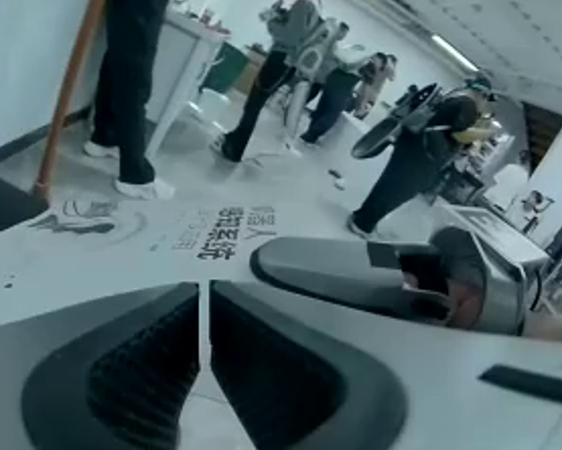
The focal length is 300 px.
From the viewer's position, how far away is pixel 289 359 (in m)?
0.083

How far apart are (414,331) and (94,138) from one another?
62.68 inches

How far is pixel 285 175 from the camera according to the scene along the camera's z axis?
105.09 inches

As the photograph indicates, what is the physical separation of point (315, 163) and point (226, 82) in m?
1.368

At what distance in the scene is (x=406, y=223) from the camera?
3574mm

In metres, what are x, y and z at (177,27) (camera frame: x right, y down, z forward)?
(-0.503, -0.999, 1.272)

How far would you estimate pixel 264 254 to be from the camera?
162 mm

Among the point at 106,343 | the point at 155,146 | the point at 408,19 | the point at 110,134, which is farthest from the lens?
the point at 408,19

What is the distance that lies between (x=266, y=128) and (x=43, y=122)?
264.9 centimetres

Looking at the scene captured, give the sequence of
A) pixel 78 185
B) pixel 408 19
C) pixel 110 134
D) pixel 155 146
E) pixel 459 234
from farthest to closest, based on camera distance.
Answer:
pixel 408 19 → pixel 155 146 → pixel 110 134 → pixel 78 185 → pixel 459 234

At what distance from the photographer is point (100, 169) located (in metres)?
1.273

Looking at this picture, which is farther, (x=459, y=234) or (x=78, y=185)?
(x=78, y=185)

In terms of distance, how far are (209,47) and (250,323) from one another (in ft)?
5.471

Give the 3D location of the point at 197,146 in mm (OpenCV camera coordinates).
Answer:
(-588, -546, 2086)

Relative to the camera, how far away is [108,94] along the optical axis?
116.3 centimetres

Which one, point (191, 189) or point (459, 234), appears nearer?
point (459, 234)

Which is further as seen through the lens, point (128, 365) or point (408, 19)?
point (408, 19)

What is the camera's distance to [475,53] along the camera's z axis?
4707mm

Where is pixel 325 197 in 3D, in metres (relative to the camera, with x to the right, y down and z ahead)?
(0.405, -0.239, 2.842)

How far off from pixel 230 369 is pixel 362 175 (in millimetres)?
3731

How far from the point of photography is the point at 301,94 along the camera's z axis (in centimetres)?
221.2

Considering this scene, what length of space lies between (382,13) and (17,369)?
5.915 m

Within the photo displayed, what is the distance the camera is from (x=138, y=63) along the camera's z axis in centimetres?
101.9
